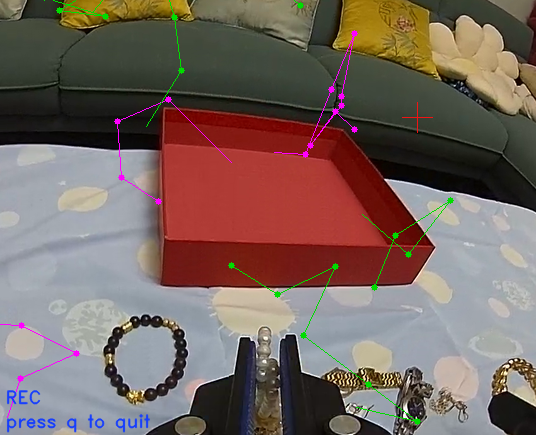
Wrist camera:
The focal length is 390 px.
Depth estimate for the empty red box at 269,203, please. The depth is 41.8 cm.
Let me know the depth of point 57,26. Approximately 92.8 cm.
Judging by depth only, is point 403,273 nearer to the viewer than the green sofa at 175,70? yes
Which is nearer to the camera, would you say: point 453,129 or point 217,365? Going with point 217,365.
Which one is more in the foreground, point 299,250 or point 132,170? Should be point 299,250.
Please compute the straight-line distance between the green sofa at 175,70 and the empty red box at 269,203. Best guess: 60.1 cm.
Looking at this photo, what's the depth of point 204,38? About 99.9 cm.
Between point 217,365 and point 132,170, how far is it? It's about 24.9 cm.
